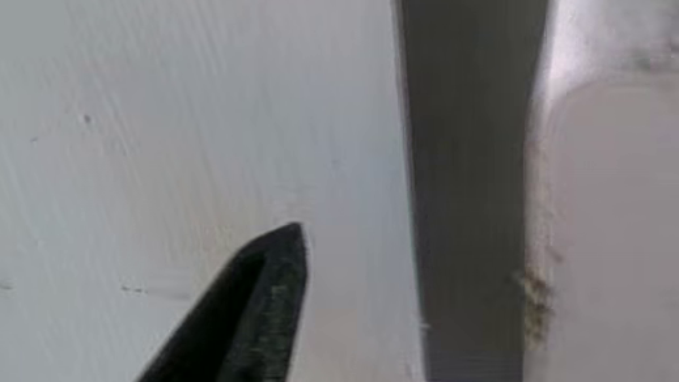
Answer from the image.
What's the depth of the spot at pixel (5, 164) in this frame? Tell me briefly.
Close to 16.7 cm.
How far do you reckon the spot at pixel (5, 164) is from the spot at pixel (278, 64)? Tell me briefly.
~5.7 cm
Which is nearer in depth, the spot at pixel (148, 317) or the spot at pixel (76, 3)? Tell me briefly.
Should be the spot at pixel (76, 3).
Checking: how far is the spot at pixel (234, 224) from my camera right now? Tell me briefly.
The camera is 16.1 cm from the spot at pixel (234, 224).
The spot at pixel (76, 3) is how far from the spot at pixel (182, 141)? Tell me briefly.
~2.7 cm
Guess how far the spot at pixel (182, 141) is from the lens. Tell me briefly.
Approximately 15.6 cm.
